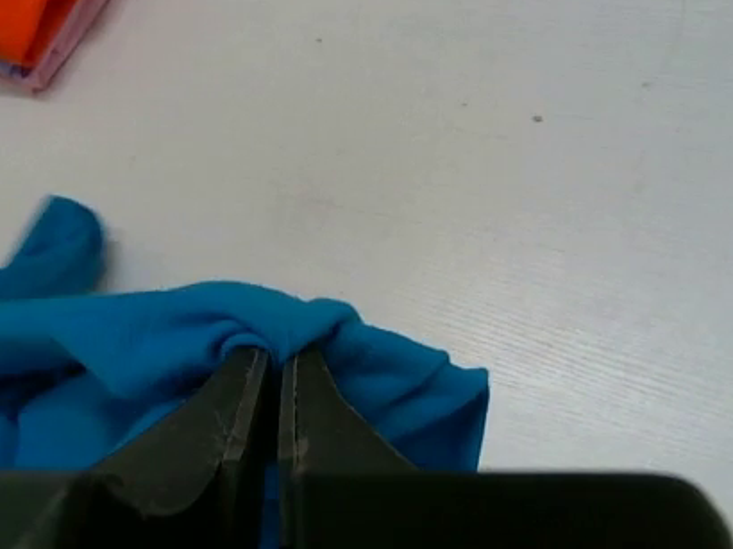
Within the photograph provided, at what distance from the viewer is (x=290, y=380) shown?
0.118 meters

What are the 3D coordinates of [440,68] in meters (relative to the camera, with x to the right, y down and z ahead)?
(0.057, -0.160, 0.553)

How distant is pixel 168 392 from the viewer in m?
0.165

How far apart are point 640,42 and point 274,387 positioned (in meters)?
0.470

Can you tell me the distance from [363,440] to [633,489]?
0.058m

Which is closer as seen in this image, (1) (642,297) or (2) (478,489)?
(2) (478,489)

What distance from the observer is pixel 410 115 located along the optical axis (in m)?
0.545

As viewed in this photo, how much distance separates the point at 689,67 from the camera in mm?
489

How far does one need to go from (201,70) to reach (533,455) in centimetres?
44.4

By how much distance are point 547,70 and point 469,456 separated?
1.378 ft

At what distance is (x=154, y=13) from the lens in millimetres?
691

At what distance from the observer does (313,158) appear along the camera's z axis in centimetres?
55.6

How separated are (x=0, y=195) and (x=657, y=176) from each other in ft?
1.889

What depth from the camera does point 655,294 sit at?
1.428 ft

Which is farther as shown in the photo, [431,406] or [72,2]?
[72,2]

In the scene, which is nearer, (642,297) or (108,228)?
(642,297)

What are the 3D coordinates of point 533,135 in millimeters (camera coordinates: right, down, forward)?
(117, -98, 504)

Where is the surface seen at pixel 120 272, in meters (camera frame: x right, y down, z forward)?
(-0.205, -0.001, 0.568)

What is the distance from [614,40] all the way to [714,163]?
12.2cm

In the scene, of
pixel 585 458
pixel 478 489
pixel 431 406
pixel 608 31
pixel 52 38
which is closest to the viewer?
pixel 478 489

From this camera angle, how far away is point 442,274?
0.482m

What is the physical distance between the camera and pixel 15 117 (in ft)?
2.287

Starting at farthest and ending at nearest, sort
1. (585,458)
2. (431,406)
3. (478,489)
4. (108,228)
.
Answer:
(108,228), (585,458), (431,406), (478,489)
